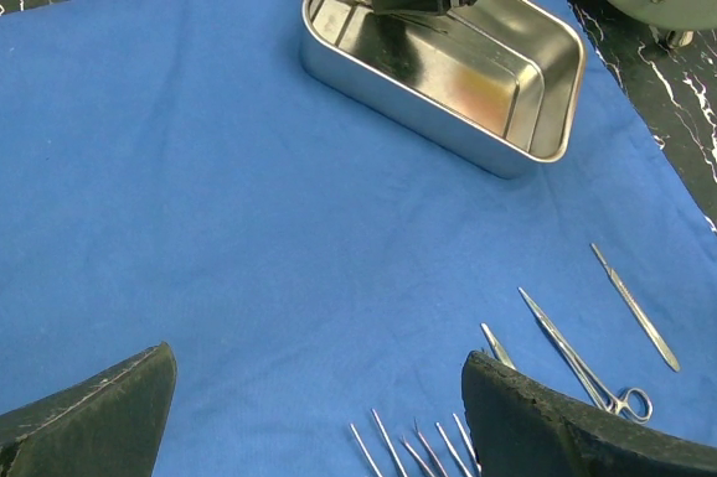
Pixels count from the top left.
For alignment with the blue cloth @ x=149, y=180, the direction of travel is left.
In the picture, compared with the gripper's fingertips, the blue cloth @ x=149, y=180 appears higher.
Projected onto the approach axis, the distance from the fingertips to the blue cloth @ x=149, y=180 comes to 198 millimeters.
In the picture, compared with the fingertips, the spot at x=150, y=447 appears lower.
